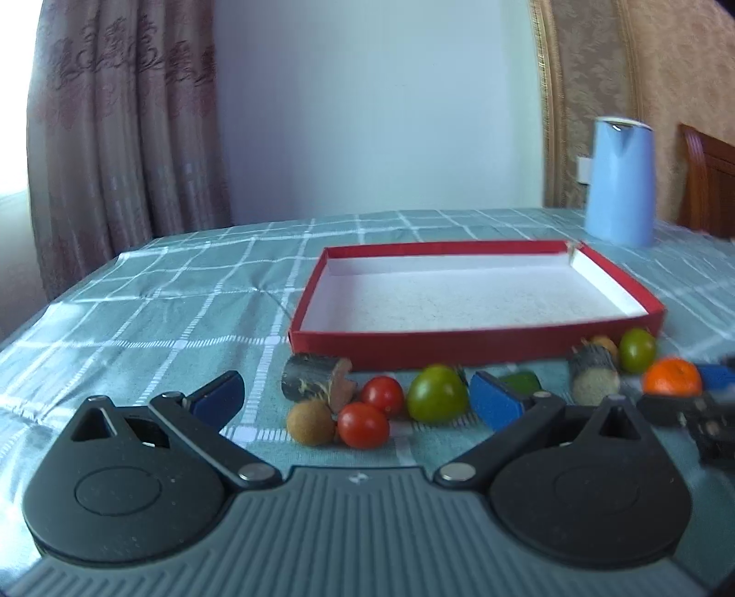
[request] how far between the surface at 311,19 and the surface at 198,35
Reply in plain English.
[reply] Around 0.470 m, point to point.
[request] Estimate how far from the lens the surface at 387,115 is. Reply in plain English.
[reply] Roughly 1.101 m.
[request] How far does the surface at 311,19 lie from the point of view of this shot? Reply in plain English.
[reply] Roughly 0.982 m.
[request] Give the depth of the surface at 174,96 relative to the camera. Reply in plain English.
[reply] Its depth is about 0.976 m.
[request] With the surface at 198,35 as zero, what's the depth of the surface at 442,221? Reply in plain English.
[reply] Roughly -0.340 m.
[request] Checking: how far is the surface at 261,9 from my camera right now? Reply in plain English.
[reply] That's 0.978 m.
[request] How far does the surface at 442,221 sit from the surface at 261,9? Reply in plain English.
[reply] Looks like 1.179 m.
